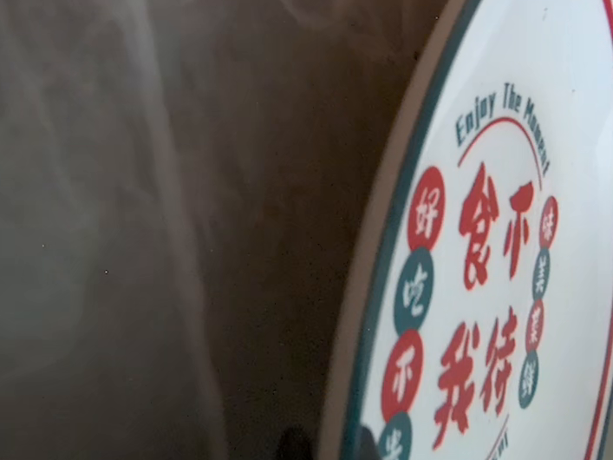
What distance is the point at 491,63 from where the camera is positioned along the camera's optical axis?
0.13 m

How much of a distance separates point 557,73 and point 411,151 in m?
0.10

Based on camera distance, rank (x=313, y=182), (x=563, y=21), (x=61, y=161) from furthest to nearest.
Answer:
(x=563, y=21) > (x=313, y=182) > (x=61, y=161)

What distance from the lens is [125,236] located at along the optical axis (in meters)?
0.08

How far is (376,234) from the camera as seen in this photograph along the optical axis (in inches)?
3.27

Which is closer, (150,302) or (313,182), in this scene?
(150,302)

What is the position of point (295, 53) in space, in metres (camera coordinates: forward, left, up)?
(0.103, 0.002, 0.030)

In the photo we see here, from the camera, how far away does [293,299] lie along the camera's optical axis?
11.4cm

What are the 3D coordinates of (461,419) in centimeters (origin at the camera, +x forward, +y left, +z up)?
(15.7, -4.0, -4.4)

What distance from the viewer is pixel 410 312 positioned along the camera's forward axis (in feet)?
0.41

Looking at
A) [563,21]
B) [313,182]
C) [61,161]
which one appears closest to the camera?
[61,161]

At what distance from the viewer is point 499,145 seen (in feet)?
0.47

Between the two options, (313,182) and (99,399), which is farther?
(313,182)

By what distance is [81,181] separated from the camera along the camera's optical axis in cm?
7.7

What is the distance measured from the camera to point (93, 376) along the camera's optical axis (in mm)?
84

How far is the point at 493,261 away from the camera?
156mm

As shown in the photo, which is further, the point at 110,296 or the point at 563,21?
the point at 563,21

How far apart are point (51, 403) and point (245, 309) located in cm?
3.4

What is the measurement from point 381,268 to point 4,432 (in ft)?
0.17

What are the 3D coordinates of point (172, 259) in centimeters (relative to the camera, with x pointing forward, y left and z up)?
(9.1, 2.0, -0.4)

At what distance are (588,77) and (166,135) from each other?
0.453 ft
